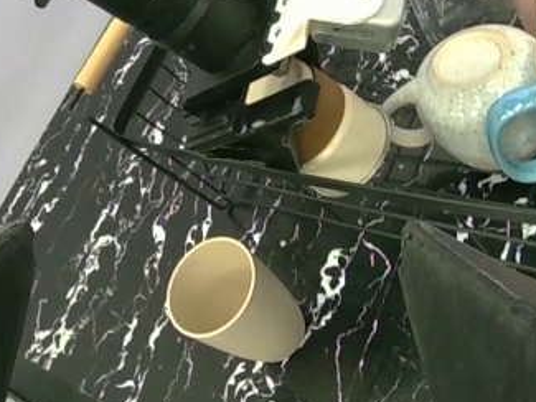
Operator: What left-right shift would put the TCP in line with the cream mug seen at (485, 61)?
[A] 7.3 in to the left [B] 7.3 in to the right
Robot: [B]
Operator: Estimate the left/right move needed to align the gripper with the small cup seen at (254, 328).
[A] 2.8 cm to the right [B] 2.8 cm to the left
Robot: [A]
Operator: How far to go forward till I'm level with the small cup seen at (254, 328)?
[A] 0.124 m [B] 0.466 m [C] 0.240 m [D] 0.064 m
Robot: [A]
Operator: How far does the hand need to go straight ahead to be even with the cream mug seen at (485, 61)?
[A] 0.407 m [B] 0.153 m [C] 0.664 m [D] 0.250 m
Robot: [D]
